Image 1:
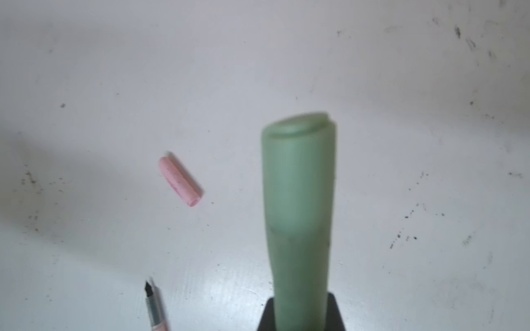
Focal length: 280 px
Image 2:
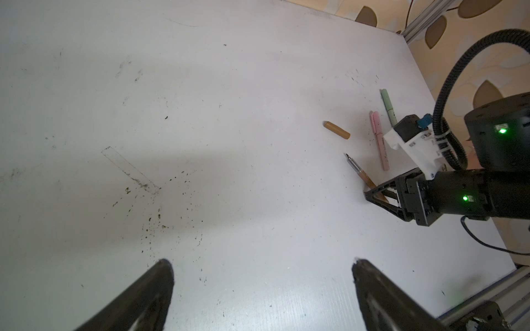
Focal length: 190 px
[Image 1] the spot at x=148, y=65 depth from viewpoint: 323 millimetres
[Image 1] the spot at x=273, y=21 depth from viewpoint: 265 millimetres
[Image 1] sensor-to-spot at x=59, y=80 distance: 376 millimetres
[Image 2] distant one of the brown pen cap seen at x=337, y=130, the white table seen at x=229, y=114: the brown pen cap
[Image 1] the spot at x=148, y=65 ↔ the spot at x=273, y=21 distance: 152 millimetres
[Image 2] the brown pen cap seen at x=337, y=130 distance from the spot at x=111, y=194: 382 millimetres
